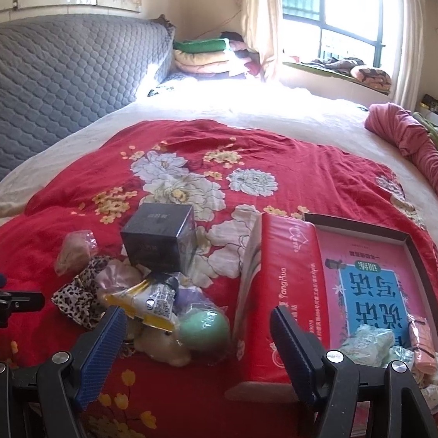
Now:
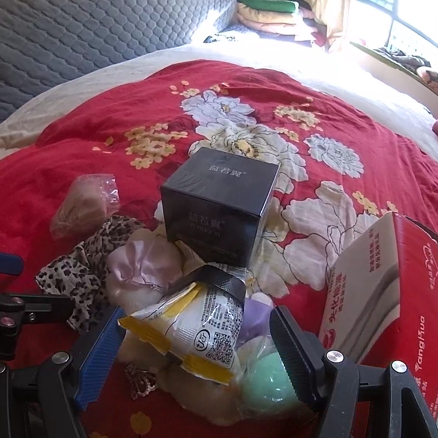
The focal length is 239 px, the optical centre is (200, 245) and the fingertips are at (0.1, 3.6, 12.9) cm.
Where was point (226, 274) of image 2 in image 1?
[166, 275]
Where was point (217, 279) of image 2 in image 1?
[158, 277]
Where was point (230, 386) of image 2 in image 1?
[173, 332]
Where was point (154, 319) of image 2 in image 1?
[124, 296]
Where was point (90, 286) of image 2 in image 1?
[87, 297]
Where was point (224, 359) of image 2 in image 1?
[164, 314]
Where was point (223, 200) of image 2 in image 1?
[157, 233]
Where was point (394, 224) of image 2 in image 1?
[262, 221]
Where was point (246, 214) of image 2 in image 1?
[170, 238]
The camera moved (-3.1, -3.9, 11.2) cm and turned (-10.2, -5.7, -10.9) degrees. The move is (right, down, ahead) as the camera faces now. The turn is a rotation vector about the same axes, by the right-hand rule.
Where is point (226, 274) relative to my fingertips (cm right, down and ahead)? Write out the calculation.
In image 1: (166, 275)
Lens distortion: small
Without the rotation = (166, 275) rotated by (10.2, 5.7, 10.9) degrees = (189, 228)
Parallax in y = 228 − 274 = -46 px
Pixels from centre = 228 − 245 = -17 px
Depth = (focal length × move down − pixels from centre × move ahead) ÷ parallax = (239 × (-3.9) − (-17) × 11.2) ÷ (-46) = (-932.1 − (-190.4)) ÷ (-46) = -741.7 ÷ (-46) = 16.1 cm
Right of the camera = (x − centre x) × depth ÷ focal length = (226 − 200) × 16.1 ÷ 239 = 1.8 cm
Down from the camera = (y − centre y) × depth ÷ focal length = (274 − 245) × 16.1 ÷ 239 = 2.0 cm
Offset = (right, down, depth) − fingertips = (1.8, 2.0, 16.1) − (0.1, 3.6, 12.9) = (1.7, -1.6, 3.2) cm
Between the fingers? no
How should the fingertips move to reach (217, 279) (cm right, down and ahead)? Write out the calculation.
In image 1: (158, 277)
Lens distortion: small
Without the rotation = (158, 277) rotated by (10.2, 5.7, 10.9) degrees = (181, 228)
Parallax in y = 228 − 279 = -51 px
Pixels from centre = 228 − 245 = -17 px
Depth = (focal length × move down − pixels from centre × move ahead) ÷ parallax = (239 × (-3.9) − (-17) × 11.2) ÷ (-51) = (-932.1 − (-190.4)) ÷ (-51) = -741.7 ÷ (-51) = 14.5 cm
Right of the camera = (x − centre x) × depth ÷ focal length = (217 − 200) × 14.5 ÷ 239 = 1.0 cm
Down from the camera = (y − centre y) × depth ÷ focal length = (279 − 245) × 14.5 ÷ 239 = 2.1 cm
Offset = (right, down, depth) − fingertips = (1.0, 2.1, 14.5) − (0.1, 3.6, 12.9) = (0.9, -1.5, 1.6) cm
Between the fingers? no
